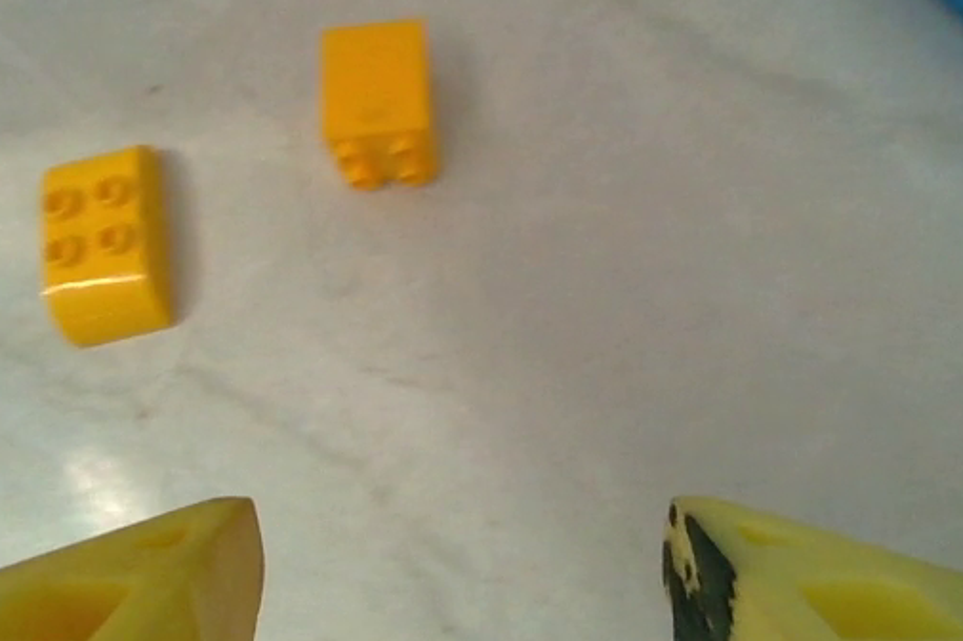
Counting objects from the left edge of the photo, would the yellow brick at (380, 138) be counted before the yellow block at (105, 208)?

no

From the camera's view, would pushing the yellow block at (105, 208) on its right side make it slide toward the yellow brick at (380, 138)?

no

